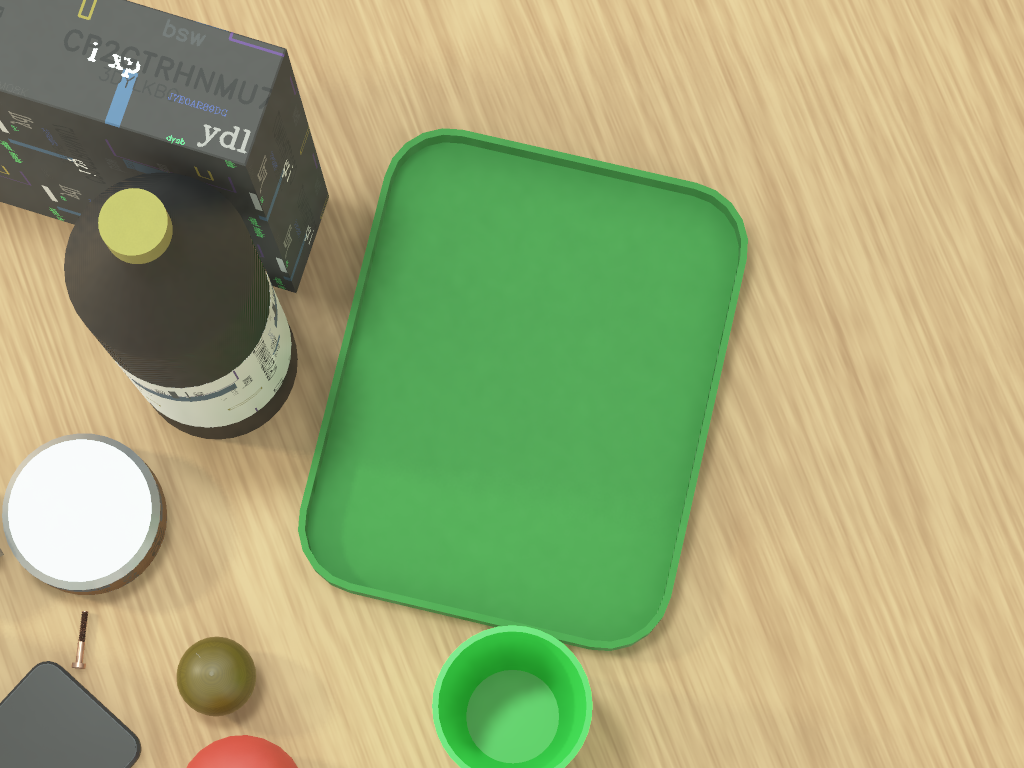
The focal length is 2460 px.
What's the z-distance of the bottle at (x=182, y=303) from the camera? Roughly is fine.
=> 4ft
Guess how far pixel (x=488, y=278) is from the lens. Roughly is fine.
=> 5ft
What's the distance from my viewpoint to the can at (x=84, y=514)? Roughly is fine.
=> 4ft
What's the depth of the bolt at (x=81, y=643) in this frame? Roughly is fine.
=> 4ft
